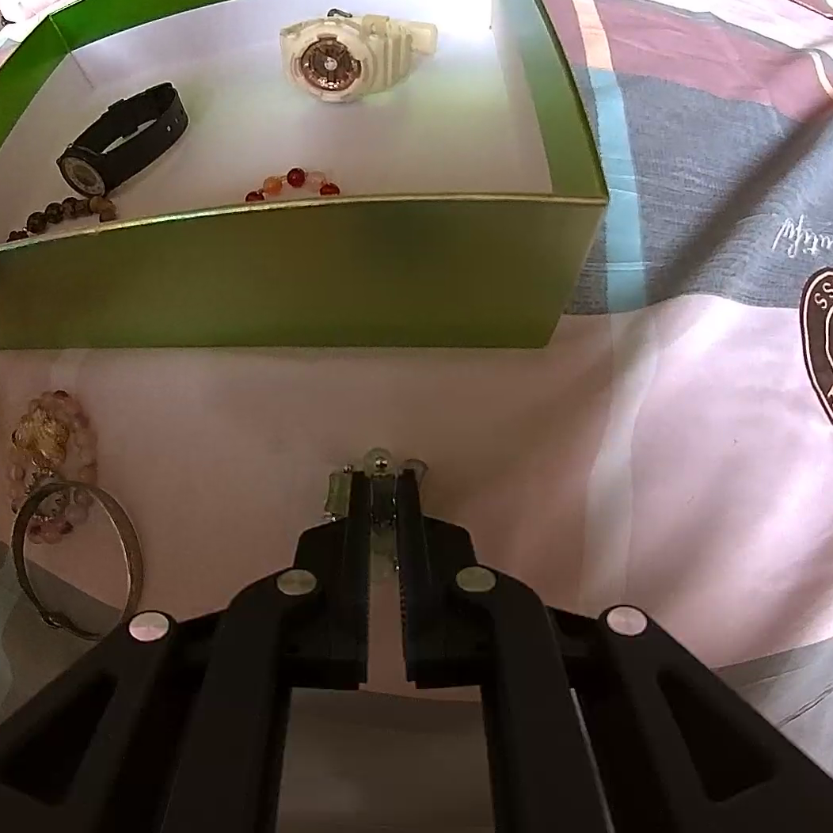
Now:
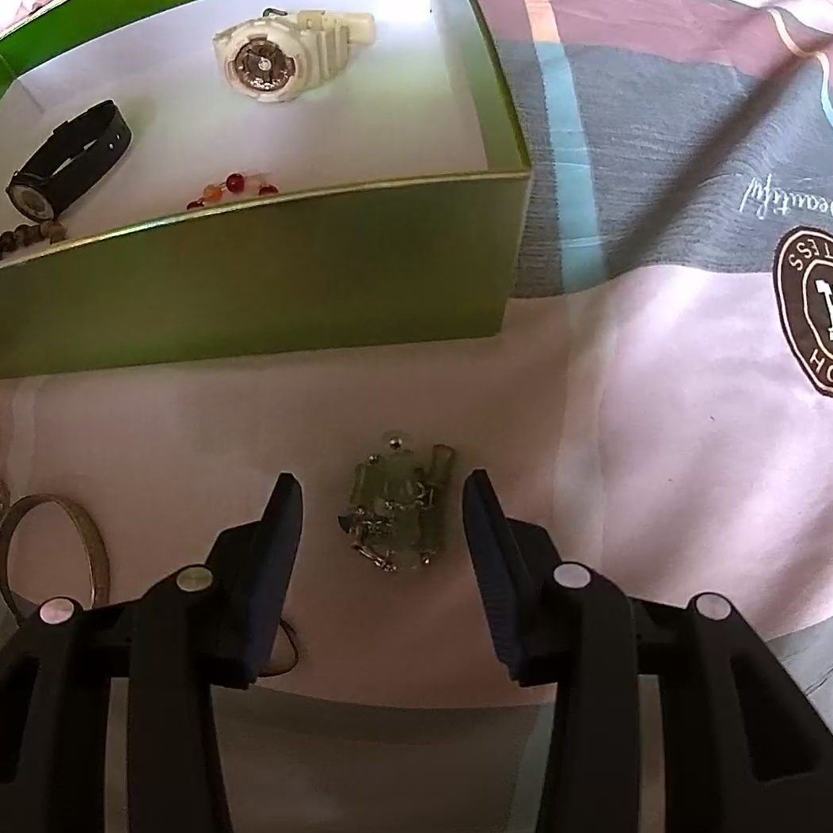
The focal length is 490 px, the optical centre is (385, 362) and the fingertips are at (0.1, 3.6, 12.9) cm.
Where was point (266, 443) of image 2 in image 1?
[314, 436]
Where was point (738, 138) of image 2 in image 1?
[775, 179]
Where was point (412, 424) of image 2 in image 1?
[460, 426]
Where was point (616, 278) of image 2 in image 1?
[657, 303]
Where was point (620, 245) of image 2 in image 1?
[662, 272]
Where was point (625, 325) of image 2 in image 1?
[663, 349]
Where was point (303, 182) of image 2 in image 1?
[367, 185]
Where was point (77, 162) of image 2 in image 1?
[131, 141]
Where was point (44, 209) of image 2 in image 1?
[95, 184]
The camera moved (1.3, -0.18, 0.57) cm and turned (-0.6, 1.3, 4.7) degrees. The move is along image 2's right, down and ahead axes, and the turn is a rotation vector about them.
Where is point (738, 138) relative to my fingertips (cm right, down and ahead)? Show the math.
Same point in image 1: (775, 179)
Lens distortion: too large to triangulate
Depth by eye ≈ 16.0 cm
Right of the camera ≈ 15.9 cm
Down from the camera ≈ -10.1 cm
From the fingertips = (right, down, depth) - fingertips = (15.9, -10.1, 16.0) - (0.1, 3.6, 12.9) = (15.8, -13.7, 3.1) cm
Would closing now pinch that exact spot? no
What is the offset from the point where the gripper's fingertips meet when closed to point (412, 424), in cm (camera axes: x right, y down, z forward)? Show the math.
Same point in image 1: (460, 426)
Lens distortion: small
With the camera's turn undone = (460, 426) rotated by (0.6, -1.3, -4.7) degrees = (453, 415)
Disparity in x = 453 - 412 = 41 px
Pixels from centre = 453 - 385 = 68 px
Depth = (focal length · move right - pixels from centre · move ahead) / disparity = (490 · 1.3 - 68 · 0.57) / 41 = (637 - 38.76) / 41 = 598.24 / 41 = 14.6 cm
Right of the camera = (x - centre x) · depth / focal length = (412 - 385) · 14.6 / 490 = 0.8 cm
Down from the camera = (y - centre y) · depth / focal length = (424 - 362) · 14.6 / 490 = 1.8 cm
From the fingertips = (right, down, depth) - fingertips = (0.8, 1.8, 14.6) - (0.1, 3.6, 12.9) = (0.7, -1.8, 1.7) cm
Would closing now pinch that exact spot? no
